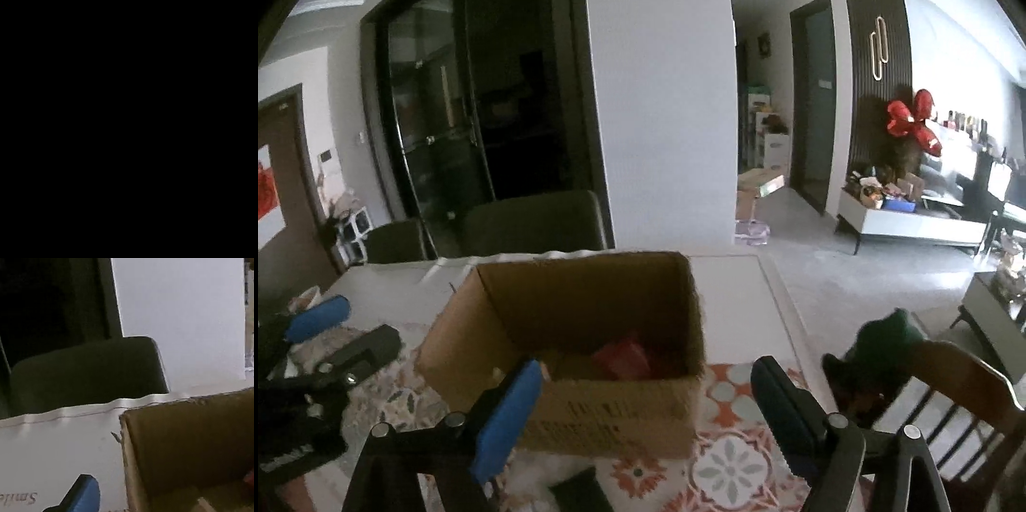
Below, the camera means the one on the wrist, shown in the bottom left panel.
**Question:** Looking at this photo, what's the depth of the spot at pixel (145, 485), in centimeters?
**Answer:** 35.5 cm

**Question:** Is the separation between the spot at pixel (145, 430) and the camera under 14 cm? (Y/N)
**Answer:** N

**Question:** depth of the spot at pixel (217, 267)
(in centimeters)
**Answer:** 120.9 cm

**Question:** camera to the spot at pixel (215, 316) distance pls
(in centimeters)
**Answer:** 132.3 cm

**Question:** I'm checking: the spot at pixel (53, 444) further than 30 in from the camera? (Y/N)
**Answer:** N

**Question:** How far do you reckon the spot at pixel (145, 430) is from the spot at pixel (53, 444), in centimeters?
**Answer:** 28.9 cm

